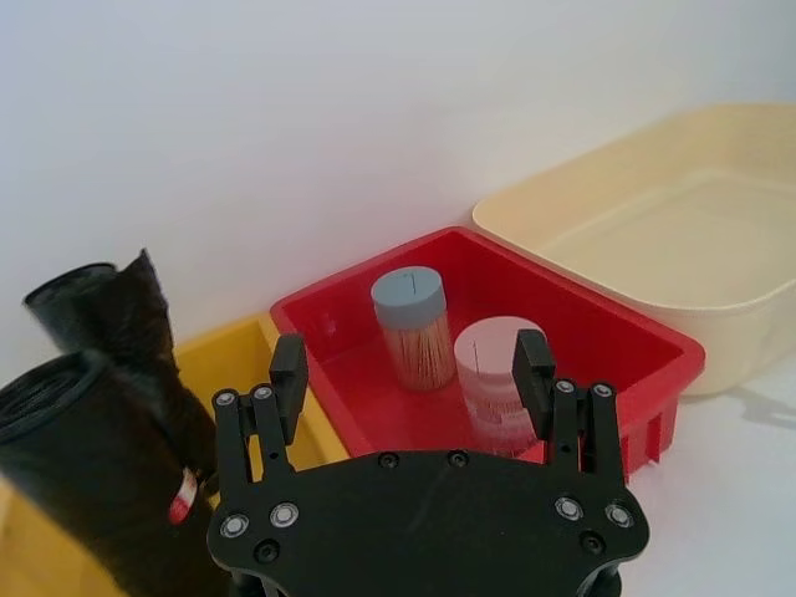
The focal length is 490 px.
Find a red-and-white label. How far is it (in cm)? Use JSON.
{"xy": [183, 500], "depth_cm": 20.8}
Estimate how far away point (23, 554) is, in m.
0.255
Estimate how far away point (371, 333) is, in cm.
42.8
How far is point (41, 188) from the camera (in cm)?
30.6
